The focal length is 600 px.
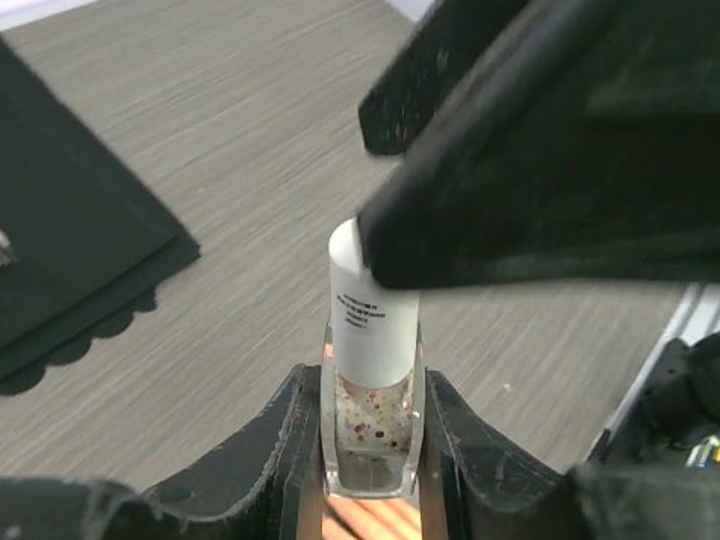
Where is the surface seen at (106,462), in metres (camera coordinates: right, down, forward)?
(-0.181, 0.138, 0.422)

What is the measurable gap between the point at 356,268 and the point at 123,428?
15.82 inches

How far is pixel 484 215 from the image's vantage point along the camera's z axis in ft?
0.242

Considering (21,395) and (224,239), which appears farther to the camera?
(224,239)

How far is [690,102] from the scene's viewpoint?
64 millimetres

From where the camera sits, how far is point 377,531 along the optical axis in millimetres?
421

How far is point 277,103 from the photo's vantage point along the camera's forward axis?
0.668 meters

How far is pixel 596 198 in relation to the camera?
7.1 centimetres

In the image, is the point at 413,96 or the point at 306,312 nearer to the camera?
the point at 413,96

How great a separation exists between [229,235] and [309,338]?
0.124 metres

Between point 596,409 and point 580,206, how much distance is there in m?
0.548

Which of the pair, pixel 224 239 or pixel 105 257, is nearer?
pixel 105 257

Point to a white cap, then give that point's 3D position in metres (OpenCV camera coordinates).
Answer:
(374, 312), at (0.002, 0.007, 0.099)

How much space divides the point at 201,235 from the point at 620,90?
1.683 ft

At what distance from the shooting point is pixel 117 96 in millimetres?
611

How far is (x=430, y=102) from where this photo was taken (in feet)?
0.396

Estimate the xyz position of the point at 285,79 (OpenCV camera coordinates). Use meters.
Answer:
(-0.084, -0.216, 0.692)

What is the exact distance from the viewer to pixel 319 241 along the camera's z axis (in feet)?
1.902
